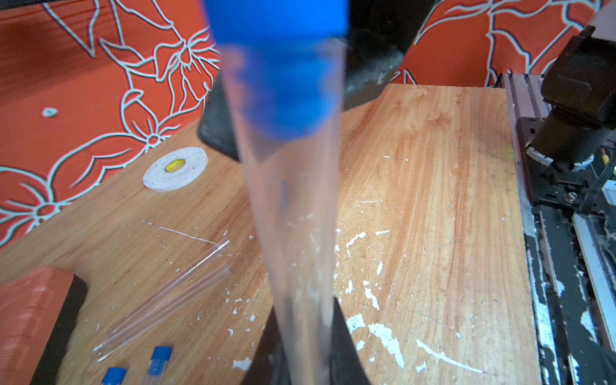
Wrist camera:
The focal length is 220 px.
closest between point 564,354 and point 567,200	point 564,354
closest between point 182,20 and point 501,33	point 501,33
closest between point 225,318 and point 151,15	point 225,318
